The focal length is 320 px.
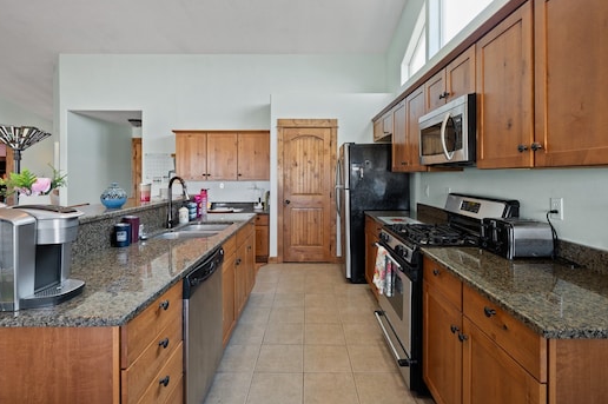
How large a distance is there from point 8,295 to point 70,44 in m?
5.75

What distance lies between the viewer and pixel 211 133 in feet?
16.7

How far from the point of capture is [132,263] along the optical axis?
1.68 m

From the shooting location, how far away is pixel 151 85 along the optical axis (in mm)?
5395

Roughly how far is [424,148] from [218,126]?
3.81 m

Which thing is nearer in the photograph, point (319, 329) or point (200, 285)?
point (200, 285)

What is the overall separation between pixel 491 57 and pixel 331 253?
11.7 feet

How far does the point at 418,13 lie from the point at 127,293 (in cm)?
412

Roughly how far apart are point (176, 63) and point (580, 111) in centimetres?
565

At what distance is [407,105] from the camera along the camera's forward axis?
310 cm

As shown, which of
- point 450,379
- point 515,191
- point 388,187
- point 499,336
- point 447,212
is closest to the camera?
point 499,336

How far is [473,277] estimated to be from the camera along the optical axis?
4.54ft

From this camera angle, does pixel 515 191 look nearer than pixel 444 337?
No

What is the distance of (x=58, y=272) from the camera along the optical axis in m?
1.22

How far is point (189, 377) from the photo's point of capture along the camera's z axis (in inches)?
62.3

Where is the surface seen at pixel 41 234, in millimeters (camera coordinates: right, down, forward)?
(-900, 110, 1113)

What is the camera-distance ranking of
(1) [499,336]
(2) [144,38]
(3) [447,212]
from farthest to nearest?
(2) [144,38] → (3) [447,212] → (1) [499,336]

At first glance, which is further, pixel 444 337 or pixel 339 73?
pixel 339 73

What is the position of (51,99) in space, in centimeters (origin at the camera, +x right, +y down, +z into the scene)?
(-554, -227, 694)

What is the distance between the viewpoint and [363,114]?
4781mm

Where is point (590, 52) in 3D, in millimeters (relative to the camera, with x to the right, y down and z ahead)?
(1016, -532, 1088)

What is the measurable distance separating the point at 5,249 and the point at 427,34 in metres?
3.84

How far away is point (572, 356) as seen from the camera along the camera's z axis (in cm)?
97
